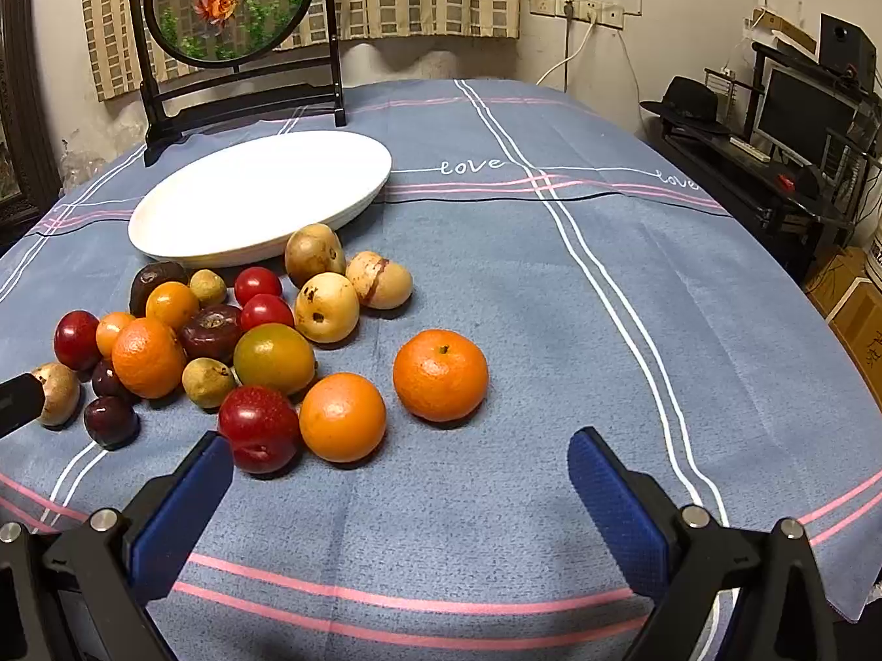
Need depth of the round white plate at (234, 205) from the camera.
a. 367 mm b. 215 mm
a.

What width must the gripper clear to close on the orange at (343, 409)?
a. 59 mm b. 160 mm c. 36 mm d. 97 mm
c.

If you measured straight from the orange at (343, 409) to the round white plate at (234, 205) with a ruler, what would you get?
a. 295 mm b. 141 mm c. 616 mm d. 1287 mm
a.

